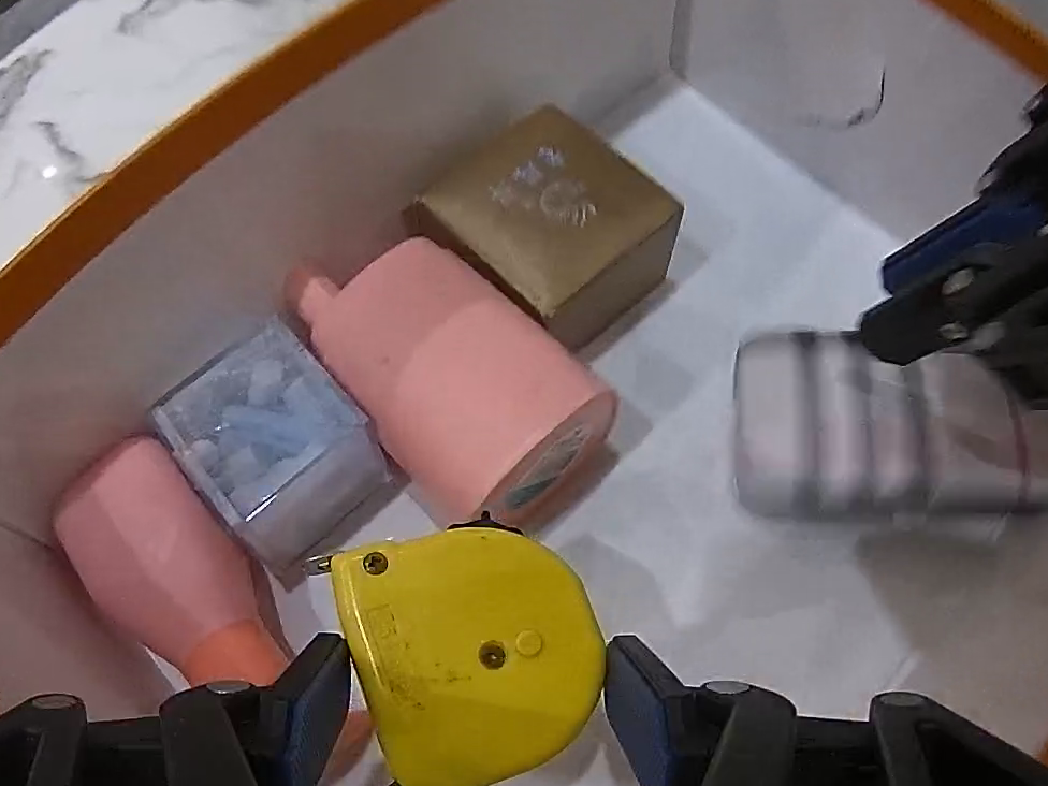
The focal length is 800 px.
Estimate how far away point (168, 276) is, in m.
0.180
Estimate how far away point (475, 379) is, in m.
0.197
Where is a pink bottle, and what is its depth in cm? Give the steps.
Position in the image: (471, 393)
Edge pixels: (377, 430), (509, 301)
Apparent size = √((509 − 377)² + (430 − 301)²) = 185 px
Physical size ≈ 4.8 cm
Depth = focal length × physical size / apparent size = 800 × 4.8 / 185 = 20.8 cm
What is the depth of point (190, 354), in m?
0.206
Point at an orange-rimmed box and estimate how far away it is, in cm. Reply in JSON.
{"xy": [817, 88], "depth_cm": 24.1}
